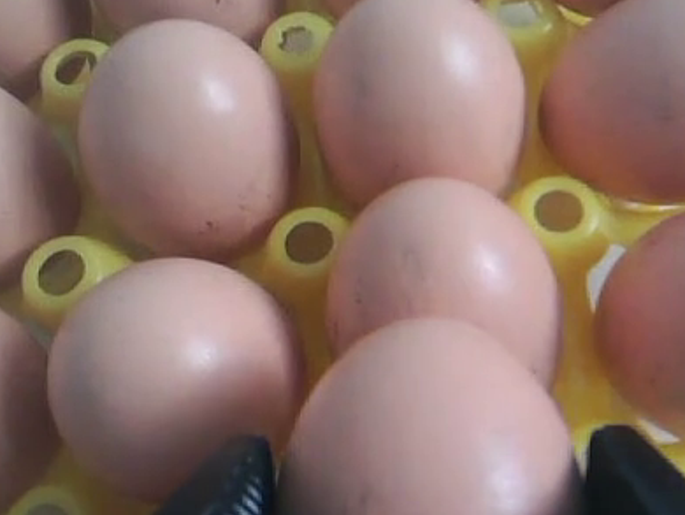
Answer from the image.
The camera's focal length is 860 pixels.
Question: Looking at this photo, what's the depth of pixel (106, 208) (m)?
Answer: 0.170 m

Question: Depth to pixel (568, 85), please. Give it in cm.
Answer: 15.9 cm

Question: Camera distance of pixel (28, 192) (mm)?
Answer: 176 mm

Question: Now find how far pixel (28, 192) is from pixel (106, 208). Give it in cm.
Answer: 1.7 cm

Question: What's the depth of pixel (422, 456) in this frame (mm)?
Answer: 96 mm

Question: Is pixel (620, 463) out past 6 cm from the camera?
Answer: yes

